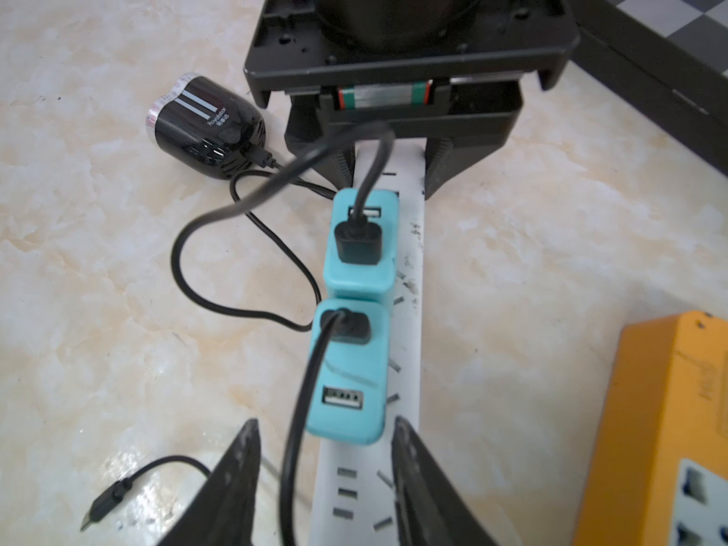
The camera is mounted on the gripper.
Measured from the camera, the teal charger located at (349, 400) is ten centimetres away.
